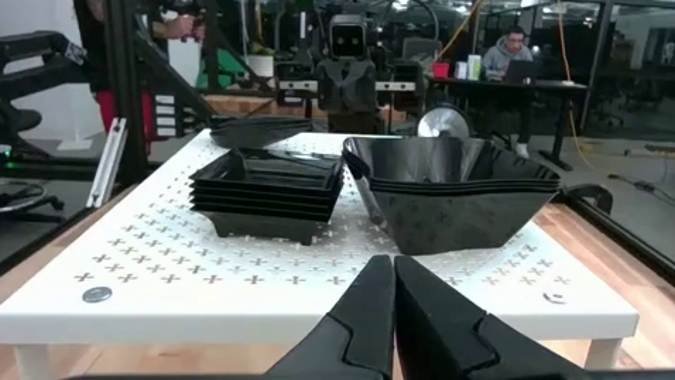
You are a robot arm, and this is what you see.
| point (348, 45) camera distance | 575 mm |
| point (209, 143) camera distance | 390 mm |
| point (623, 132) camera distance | 4427 mm |
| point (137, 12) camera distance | 694 mm |
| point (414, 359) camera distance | 89 mm |
